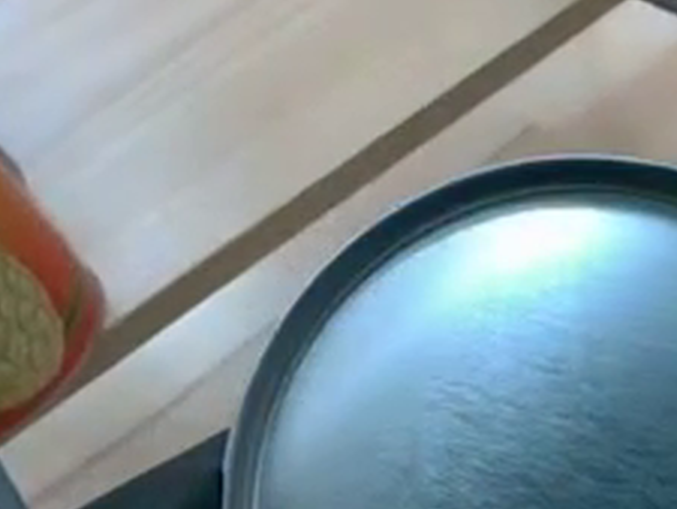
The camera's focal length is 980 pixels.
### What depth does the camera see pixel (x=422, y=70) at, in inches? Reply in plain English.
Depth: 11.3 inches.

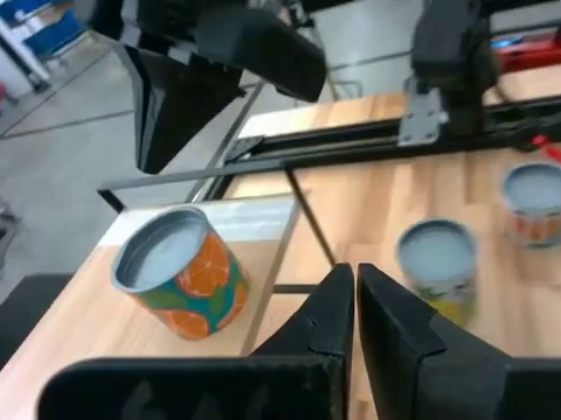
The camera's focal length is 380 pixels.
### What depth does the camera see pixel (x=538, y=280) at, in inches? Reply in plain English.
Depth: 12.7 inches.

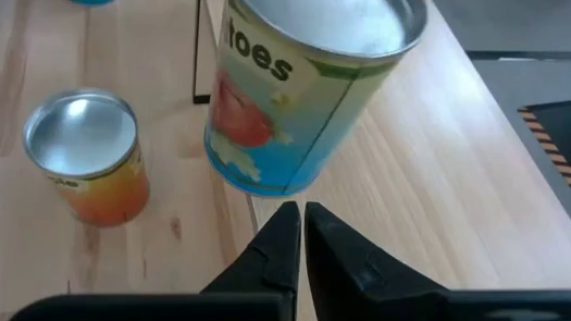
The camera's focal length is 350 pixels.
### What depth does the camera see pixel (x=454, y=221) at, in inches? Reply in plain English.
Depth: 8.0 inches.

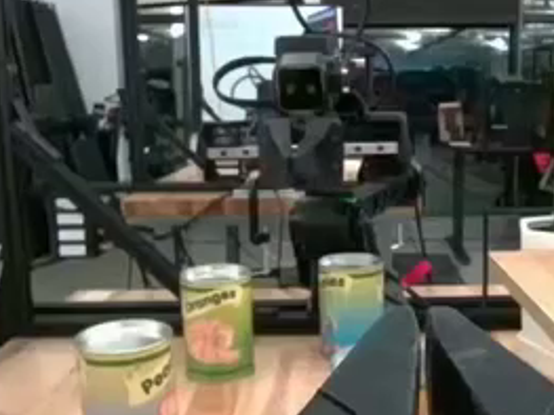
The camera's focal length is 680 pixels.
### What depth does the camera see pixel (x=249, y=196) at, in inches? Reply in plain English.
Depth: 71.7 inches.

